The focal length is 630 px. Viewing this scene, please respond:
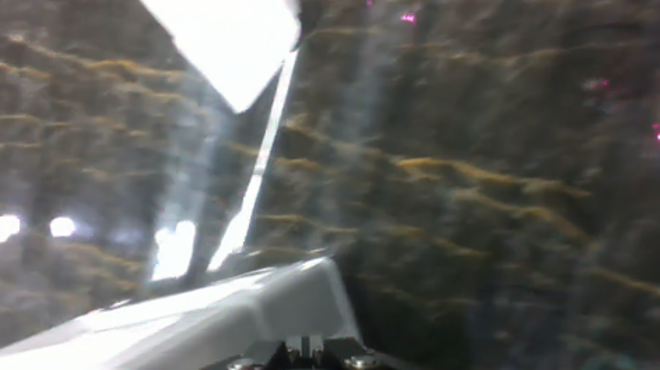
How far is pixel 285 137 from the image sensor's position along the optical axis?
0.41 meters

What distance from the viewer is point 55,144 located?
0.49 m

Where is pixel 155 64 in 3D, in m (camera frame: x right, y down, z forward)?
(-0.124, -0.086, 0.446)

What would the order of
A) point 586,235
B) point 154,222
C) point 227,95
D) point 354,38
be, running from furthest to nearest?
point 154,222 → point 227,95 → point 354,38 → point 586,235

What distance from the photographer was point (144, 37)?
1.468 ft

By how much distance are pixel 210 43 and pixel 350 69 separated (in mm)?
100

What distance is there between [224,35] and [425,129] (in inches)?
5.79

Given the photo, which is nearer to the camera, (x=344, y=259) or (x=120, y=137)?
(x=344, y=259)

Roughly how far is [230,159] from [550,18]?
218 millimetres

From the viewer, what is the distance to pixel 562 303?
0.35 meters

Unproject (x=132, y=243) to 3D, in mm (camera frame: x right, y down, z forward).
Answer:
(-148, 44, 472)

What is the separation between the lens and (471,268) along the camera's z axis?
14.55 inches

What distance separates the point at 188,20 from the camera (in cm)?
42.3

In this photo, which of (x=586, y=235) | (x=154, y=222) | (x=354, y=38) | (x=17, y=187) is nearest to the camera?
(x=586, y=235)

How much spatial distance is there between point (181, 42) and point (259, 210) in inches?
5.01

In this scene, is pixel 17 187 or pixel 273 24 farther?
pixel 17 187

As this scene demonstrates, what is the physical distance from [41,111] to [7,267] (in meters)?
0.14

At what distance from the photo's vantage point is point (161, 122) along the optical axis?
1.473 ft

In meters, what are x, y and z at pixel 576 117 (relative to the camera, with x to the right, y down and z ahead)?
(0.130, -0.035, 0.337)

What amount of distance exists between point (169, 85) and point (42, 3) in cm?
13.8

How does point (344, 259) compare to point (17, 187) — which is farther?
point (17, 187)

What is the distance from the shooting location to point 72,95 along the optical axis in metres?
0.48

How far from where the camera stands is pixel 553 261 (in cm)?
35.1
